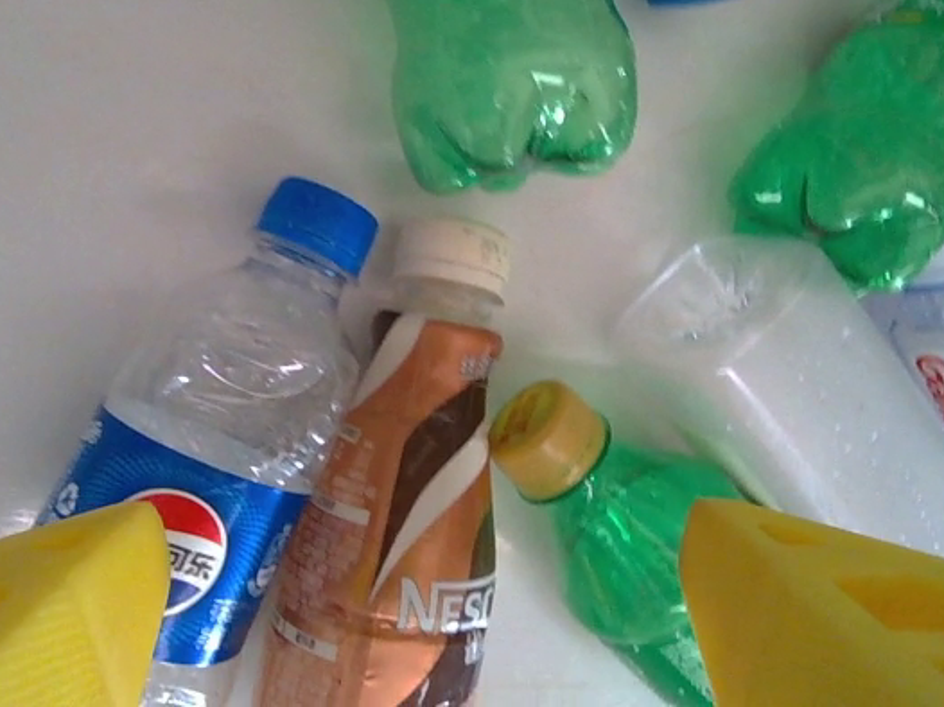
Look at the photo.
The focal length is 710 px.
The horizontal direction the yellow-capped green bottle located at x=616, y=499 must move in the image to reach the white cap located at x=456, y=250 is left.
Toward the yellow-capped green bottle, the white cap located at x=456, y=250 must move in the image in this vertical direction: down.
